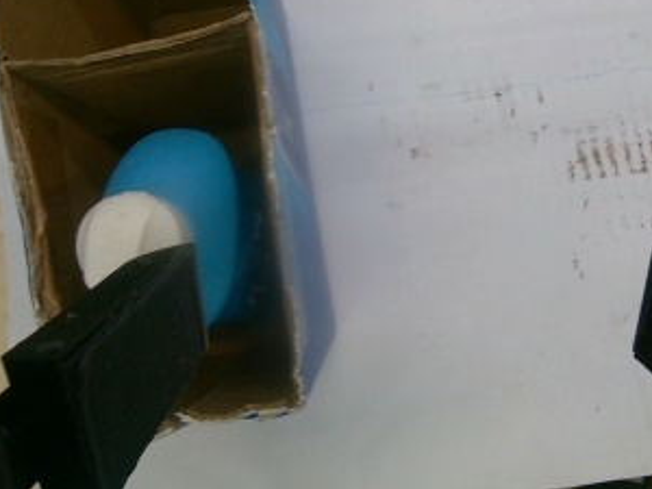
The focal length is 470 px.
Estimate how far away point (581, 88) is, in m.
0.351
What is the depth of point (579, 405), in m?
0.345
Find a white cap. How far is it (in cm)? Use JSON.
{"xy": [133, 224], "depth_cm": 14.3}
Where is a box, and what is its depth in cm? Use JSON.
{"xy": [142, 51], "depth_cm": 18.0}
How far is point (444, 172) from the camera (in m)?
0.346
